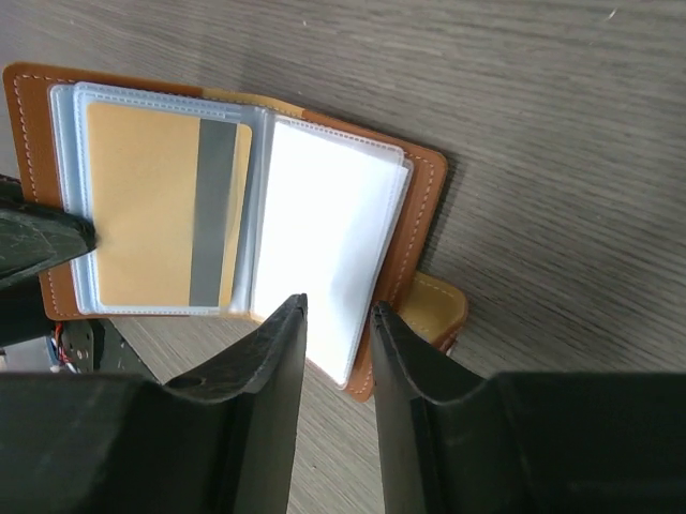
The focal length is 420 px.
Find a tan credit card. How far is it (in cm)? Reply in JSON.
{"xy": [167, 170], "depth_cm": 15.3}
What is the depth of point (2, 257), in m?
0.150
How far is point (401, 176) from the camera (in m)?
0.132
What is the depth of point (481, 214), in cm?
12.9
